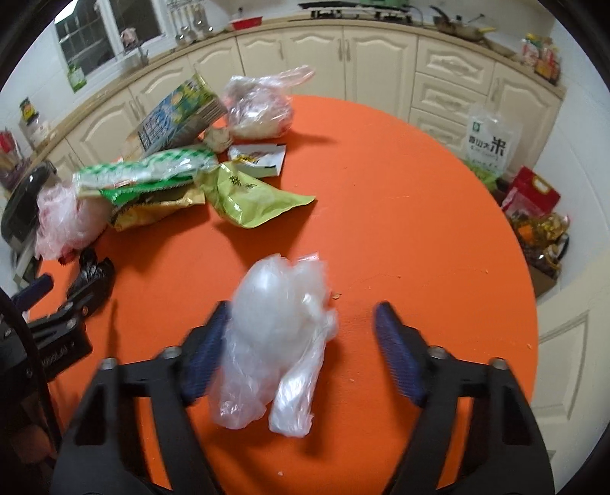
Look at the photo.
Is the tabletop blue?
No, it's orange.
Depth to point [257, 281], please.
9.6 centimetres
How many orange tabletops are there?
There is one orange tabletop.
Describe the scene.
A two-fingered gripper reaches over a table in a kitchen, with a white plastic bag between its fingers. More bags and colorful packets are grouped toward the far left of the table. Behind them, cream cabinets run beneath a curved countertop with a stove and cookware.
